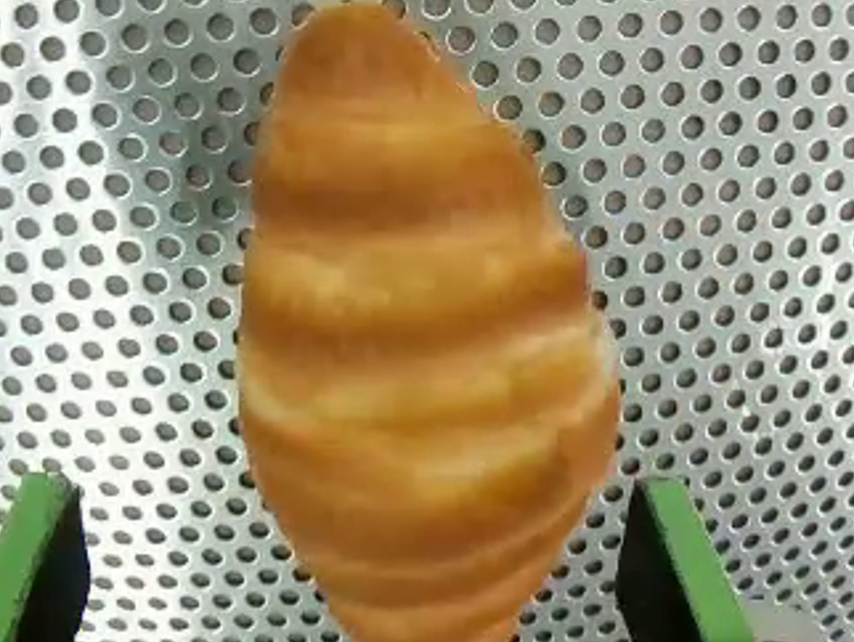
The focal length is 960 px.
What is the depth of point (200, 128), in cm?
17.9
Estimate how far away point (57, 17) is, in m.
0.171
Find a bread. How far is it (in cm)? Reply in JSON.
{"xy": [430, 393], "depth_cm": 14.7}
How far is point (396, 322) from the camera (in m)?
0.147
